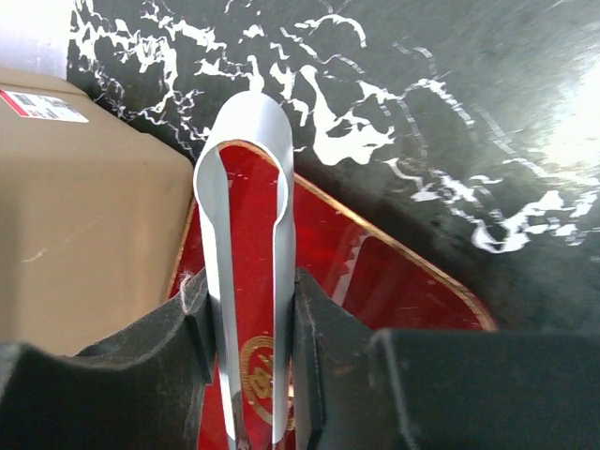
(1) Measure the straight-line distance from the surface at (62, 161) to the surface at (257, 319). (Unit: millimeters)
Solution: 129 mm
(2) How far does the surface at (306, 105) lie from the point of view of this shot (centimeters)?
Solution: 19.7 cm
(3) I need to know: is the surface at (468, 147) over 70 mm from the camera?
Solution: yes
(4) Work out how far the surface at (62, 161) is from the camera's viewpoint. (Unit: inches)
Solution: 6.9 in
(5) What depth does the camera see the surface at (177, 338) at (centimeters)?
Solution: 9.0 cm
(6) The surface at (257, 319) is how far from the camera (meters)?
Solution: 0.231 m
